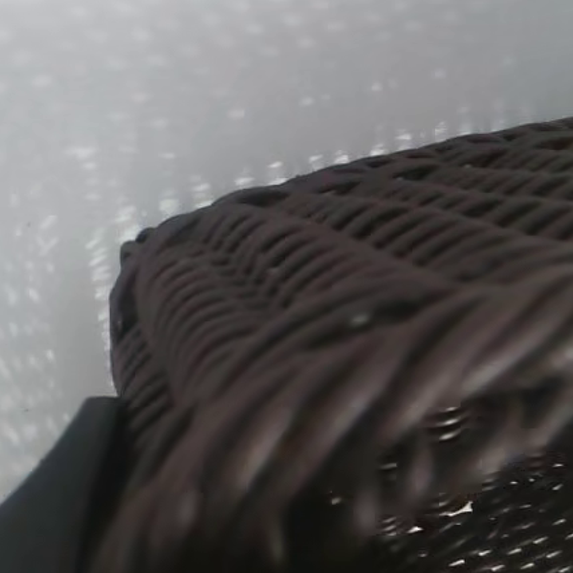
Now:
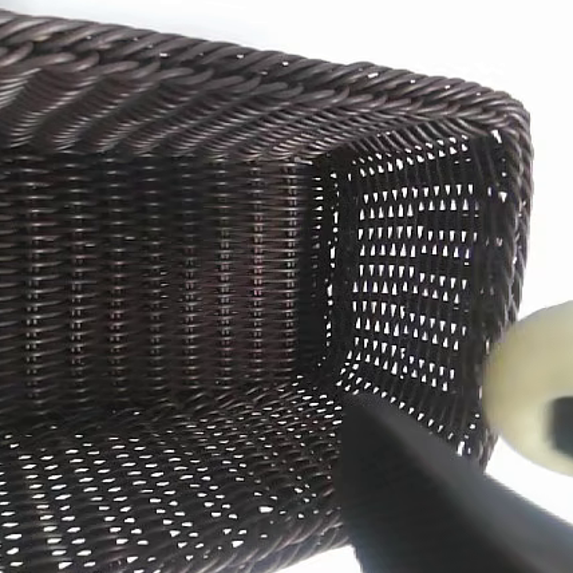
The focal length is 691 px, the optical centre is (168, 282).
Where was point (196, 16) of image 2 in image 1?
out of view
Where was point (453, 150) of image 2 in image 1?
out of view
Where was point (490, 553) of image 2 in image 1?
on the gripper
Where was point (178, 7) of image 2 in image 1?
out of view
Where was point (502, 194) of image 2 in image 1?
out of view
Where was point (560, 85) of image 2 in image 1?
out of view
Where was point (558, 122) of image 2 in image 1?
out of view
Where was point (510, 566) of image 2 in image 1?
on the gripper
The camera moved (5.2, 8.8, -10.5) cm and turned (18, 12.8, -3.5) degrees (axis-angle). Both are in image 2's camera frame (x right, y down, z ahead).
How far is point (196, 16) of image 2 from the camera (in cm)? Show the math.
Same point in image 1: out of view, so can't triangulate
Estimated depth ≈ 31.9 cm
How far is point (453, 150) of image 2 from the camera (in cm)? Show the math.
Same point in image 1: out of view, so can't triangulate
Estimated depth ≈ 29.4 cm
